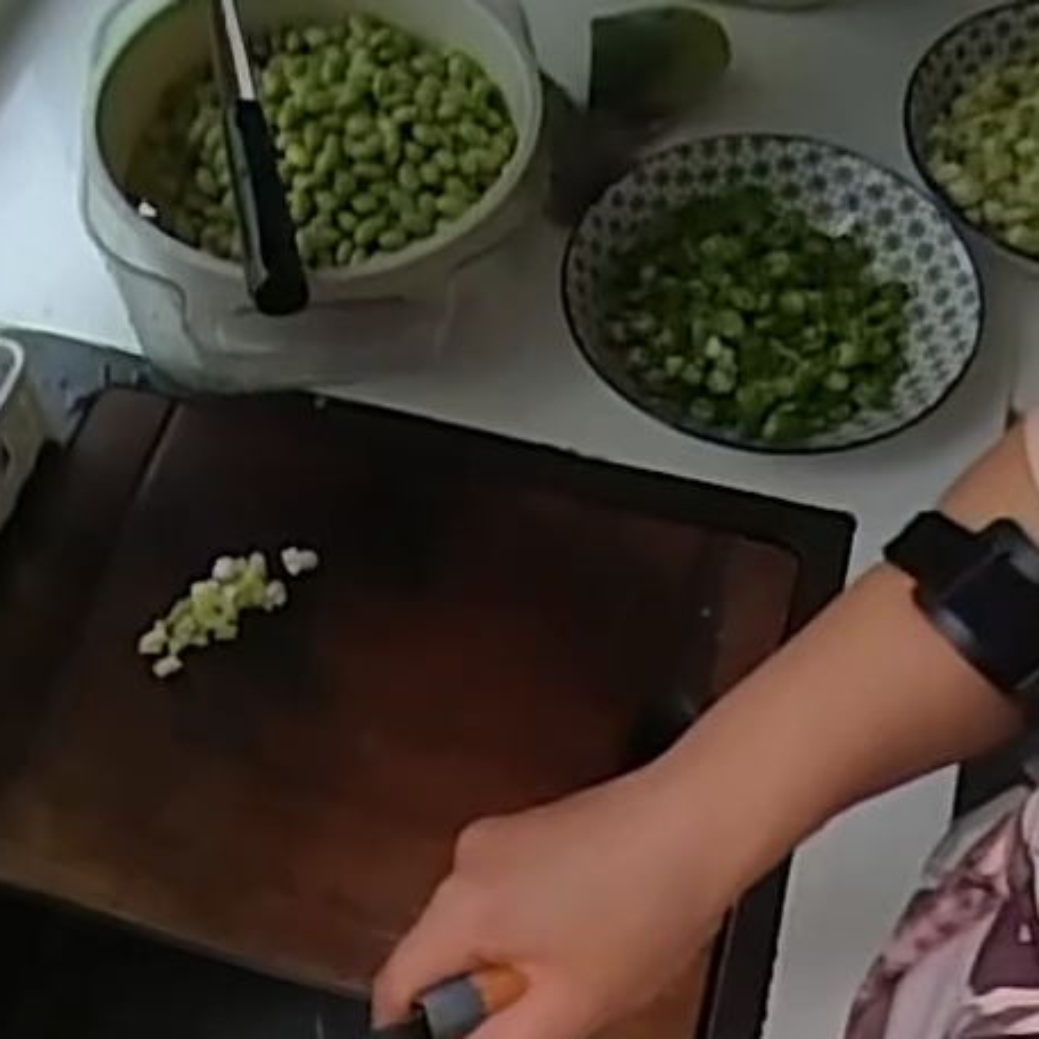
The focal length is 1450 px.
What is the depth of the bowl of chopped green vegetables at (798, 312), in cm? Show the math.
Endpoints: (560, 296), (984, 296)
Physical span ≈ 21.8 cm
Apparent span = 984 - 560 = 424 px
Depth = focal length * physical span / apparent span = 1450 * 21.8 / 424 = 74.6 cm
